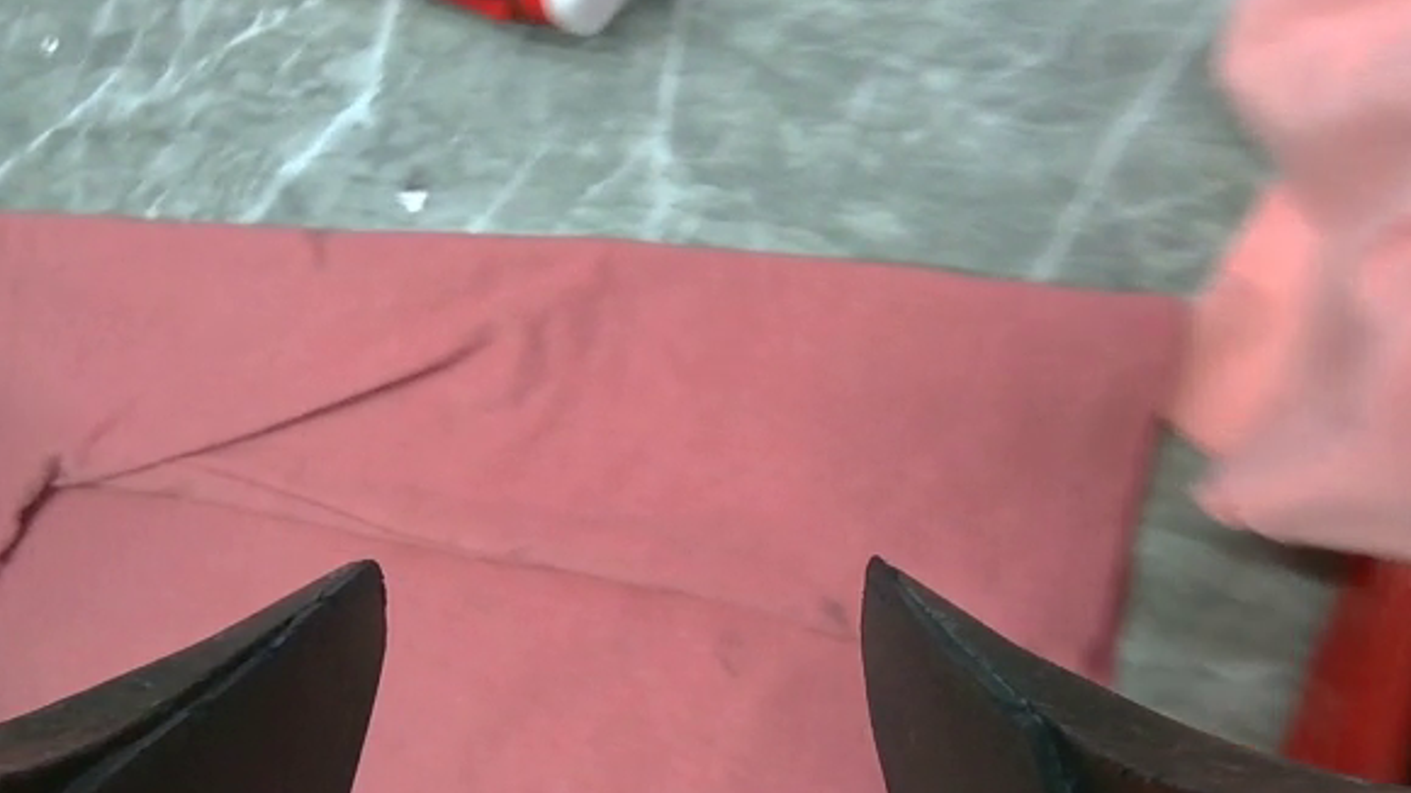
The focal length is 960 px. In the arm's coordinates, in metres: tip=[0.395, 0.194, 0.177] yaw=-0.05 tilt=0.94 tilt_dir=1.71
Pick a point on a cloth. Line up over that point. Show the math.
Cloth: at (1295, 397)
Going straight down, the gripper lands at: (768, 546)
Gap right in the picture ≈ 0.135 m
Gap up in the picture ≈ 0.039 m
Picture right, in the arm's axes = (cos(yaw), sin(yaw)) = (cos(-0.05), sin(-0.05)) = (0.999, -0.050)
Picture up, in the arm's axes = (-sin(yaw), cos(yaw)) = (0.050, 0.999)
Move = gap right · picture right + gap up · picture up = 0.135 · (0.999, -0.050) + 0.039 · (0.050, 0.999) = (0.137, 0.032) m
Target = tip + move = (0.395, 0.194) + (0.137, 0.032) = (0.532, 0.226) m
Length of the move = √(0.137² + 0.032²) = 0.141 m
Lined up already (within 0.02 m)? 0.141 ≥ 0.02, so no
